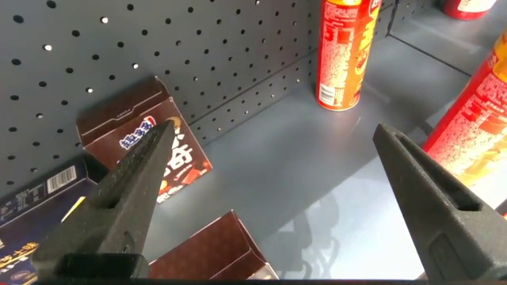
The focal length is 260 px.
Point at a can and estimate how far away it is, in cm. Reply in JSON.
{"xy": [349, 15], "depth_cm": 27.0}
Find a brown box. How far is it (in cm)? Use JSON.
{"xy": [113, 126], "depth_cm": 24.0}
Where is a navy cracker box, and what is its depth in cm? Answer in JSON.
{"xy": [36, 208], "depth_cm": 25.4}
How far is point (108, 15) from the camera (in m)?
0.222
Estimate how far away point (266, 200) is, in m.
0.327
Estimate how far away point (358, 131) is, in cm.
36.3
